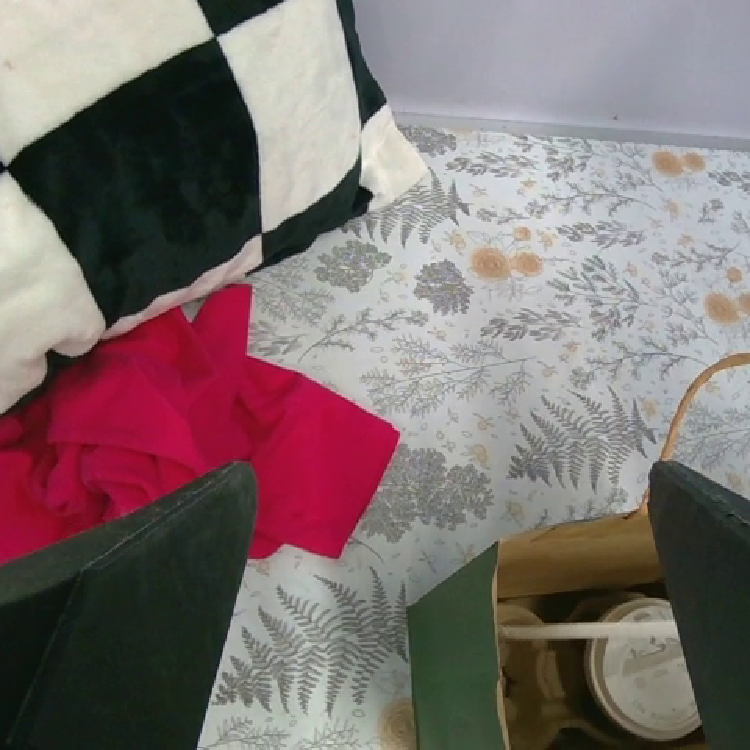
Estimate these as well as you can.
the red cloth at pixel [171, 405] forward offset from fingertips along the gripper's pointing direction (centimeters) ... 20.0
the red cloth sideways correction (centimeters) ... left 19.9
required lateral move for the lid at pixel [639, 680] ... right
